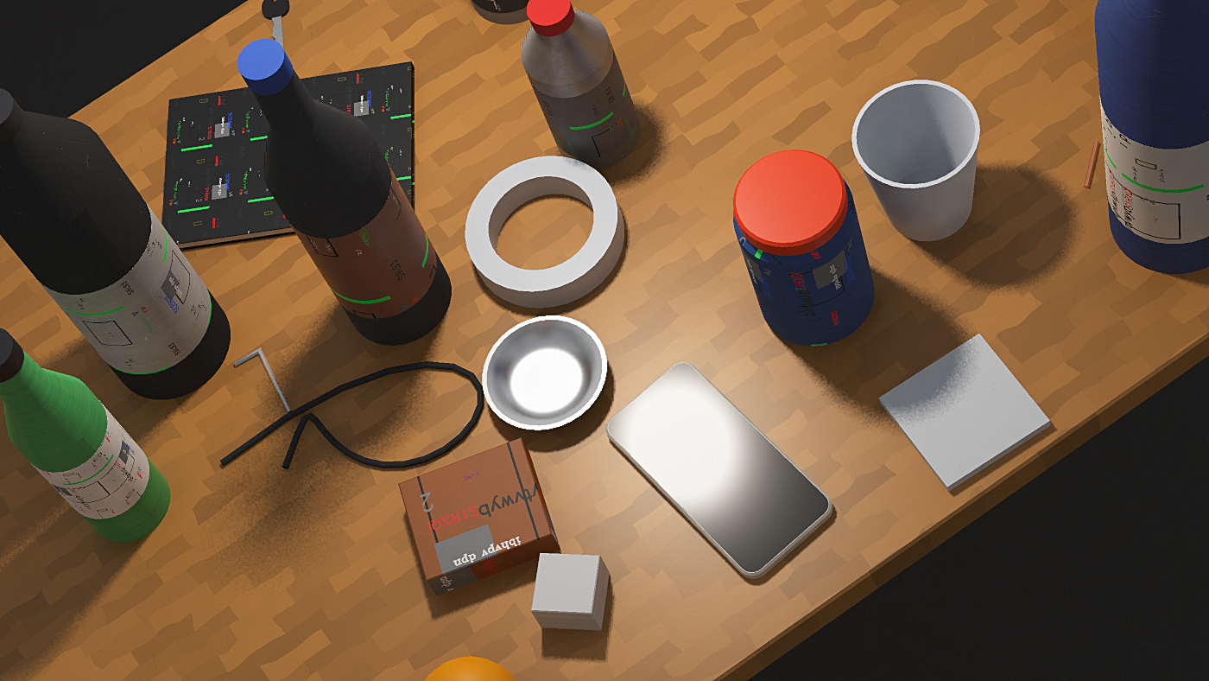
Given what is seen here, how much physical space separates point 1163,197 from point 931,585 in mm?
826

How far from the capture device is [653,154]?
179.5 cm

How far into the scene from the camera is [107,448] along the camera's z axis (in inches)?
64.94

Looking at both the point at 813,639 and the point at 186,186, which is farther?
the point at 813,639

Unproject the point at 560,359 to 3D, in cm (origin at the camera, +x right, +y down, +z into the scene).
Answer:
(-3.0, 1.3, 172.7)

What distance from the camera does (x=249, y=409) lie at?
1767mm

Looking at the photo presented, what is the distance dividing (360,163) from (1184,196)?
520 mm

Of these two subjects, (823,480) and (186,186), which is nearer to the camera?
(823,480)

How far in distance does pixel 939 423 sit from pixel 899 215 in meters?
0.146

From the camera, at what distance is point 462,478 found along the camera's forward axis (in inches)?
65.93

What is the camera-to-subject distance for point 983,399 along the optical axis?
1.642 m

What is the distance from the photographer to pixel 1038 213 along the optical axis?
170.6cm

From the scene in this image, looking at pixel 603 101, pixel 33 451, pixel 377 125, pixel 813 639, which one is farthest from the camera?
pixel 813 639

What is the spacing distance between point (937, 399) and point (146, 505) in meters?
0.539

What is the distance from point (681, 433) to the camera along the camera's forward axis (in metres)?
1.676

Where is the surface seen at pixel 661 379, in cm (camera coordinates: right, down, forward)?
(3.9, 2.6, 169.8)

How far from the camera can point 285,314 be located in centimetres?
179.8
